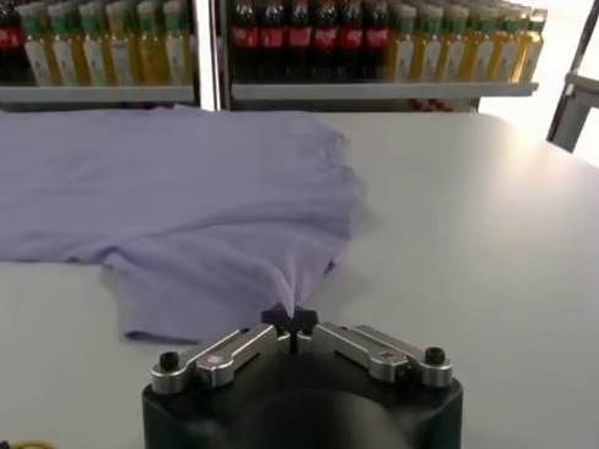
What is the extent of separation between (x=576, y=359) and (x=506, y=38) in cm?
107.1

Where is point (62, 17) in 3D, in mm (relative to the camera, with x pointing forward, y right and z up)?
(941, -579, 505)

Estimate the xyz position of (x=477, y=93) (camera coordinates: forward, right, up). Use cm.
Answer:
(114.6, 49.8, 36.8)

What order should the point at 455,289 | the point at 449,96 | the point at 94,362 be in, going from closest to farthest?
1. the point at 94,362
2. the point at 455,289
3. the point at 449,96

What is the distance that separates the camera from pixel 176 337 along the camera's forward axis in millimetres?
265

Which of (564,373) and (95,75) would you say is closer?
(564,373)

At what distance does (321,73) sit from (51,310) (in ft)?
3.067

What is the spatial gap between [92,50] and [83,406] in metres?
1.027

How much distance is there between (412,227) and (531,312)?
147mm

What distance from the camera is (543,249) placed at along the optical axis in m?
0.393

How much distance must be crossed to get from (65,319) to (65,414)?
3.42 inches

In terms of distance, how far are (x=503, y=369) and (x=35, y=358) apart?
30.3 cm

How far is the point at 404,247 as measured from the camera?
0.395 metres

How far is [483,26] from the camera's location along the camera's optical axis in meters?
1.062

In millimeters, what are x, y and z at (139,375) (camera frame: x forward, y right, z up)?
(242, -99, -94)

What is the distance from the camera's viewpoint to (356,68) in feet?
3.546

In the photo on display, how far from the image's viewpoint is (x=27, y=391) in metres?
0.229

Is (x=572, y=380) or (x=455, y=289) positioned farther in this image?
(x=455, y=289)

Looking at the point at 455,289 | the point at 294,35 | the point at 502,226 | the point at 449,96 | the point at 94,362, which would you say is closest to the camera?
the point at 94,362

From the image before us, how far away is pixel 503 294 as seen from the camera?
33.0cm

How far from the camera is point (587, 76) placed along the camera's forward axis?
1.052 meters

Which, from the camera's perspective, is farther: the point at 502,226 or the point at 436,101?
the point at 436,101

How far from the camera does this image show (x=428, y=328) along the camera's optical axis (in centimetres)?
29.3
